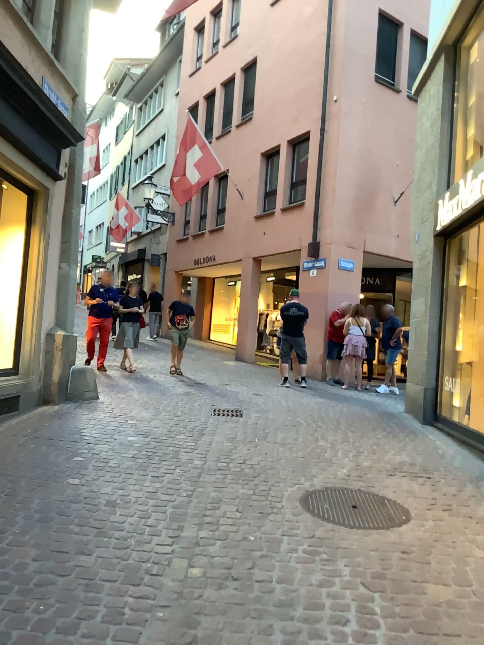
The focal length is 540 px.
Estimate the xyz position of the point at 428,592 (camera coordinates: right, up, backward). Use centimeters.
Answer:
(87, -128, -248)

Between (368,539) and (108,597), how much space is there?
4.95ft

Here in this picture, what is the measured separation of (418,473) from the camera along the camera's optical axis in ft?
14.4

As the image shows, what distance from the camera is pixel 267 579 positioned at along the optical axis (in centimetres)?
253

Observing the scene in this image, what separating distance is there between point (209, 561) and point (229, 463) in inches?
66.6

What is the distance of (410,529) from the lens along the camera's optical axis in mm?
3240

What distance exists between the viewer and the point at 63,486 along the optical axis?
3.51m

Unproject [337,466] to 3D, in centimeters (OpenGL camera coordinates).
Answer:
(81, -126, -447)

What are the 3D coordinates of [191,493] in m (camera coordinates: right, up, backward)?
(-0.33, -1.20, -3.61)

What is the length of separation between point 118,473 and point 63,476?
0.39 meters

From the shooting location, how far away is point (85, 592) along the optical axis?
7.58 feet

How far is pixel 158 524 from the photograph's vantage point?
3082mm

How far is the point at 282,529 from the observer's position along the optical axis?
313cm

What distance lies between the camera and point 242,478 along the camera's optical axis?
3998mm

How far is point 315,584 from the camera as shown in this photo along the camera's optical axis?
2.50m
